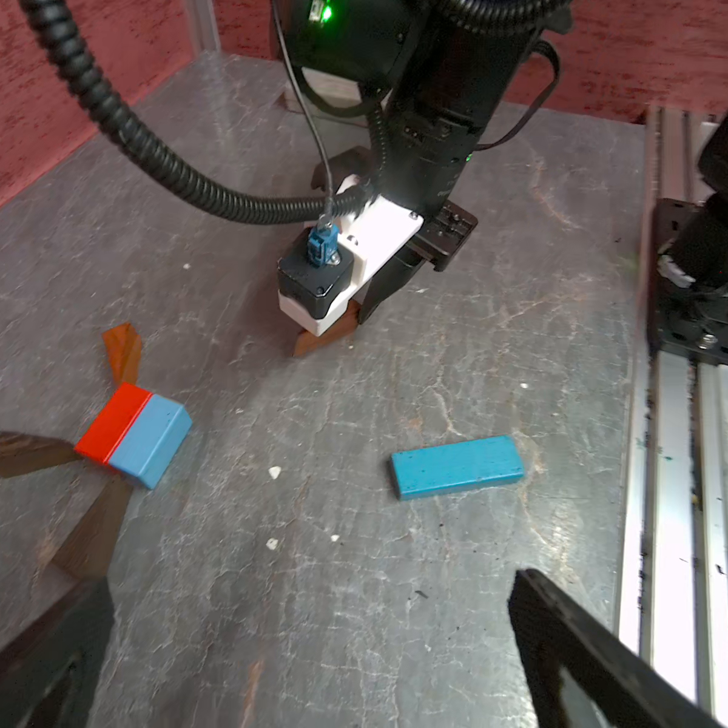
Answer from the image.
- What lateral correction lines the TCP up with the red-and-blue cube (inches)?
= left: 5.1
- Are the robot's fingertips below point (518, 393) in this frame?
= yes
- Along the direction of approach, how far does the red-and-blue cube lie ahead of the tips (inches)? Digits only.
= 7.3
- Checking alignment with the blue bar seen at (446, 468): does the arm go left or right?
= right
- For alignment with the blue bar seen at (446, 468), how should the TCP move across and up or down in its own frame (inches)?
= right: 3.8 / down: 4.3
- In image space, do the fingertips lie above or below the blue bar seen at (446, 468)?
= below
